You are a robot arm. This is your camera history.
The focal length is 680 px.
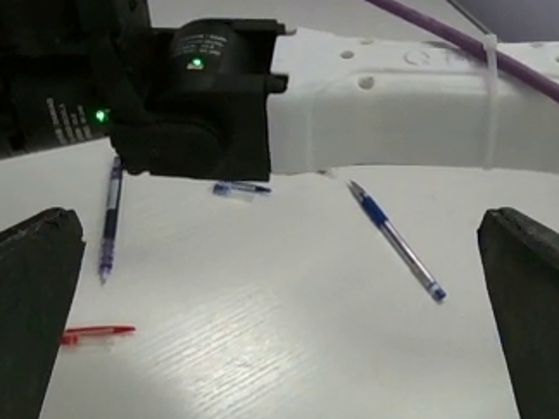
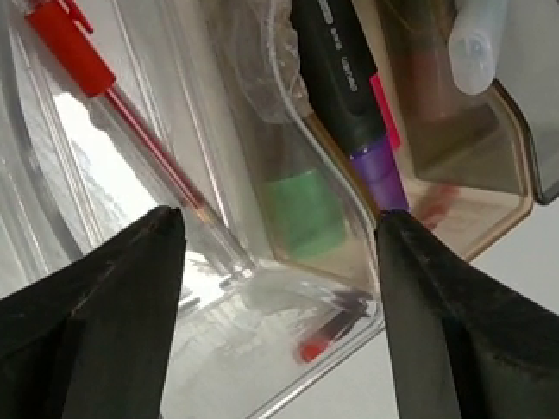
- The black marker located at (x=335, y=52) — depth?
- 22.7 centimetres
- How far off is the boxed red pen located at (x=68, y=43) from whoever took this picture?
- 19.3 centimetres
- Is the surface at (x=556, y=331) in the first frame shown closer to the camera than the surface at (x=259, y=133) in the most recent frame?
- yes
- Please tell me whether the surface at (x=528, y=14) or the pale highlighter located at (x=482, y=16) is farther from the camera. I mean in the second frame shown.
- the surface at (x=528, y=14)
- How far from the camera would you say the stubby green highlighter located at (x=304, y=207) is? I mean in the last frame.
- 23.6 centimetres
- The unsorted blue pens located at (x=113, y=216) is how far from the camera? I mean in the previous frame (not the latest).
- 52.4 centimetres
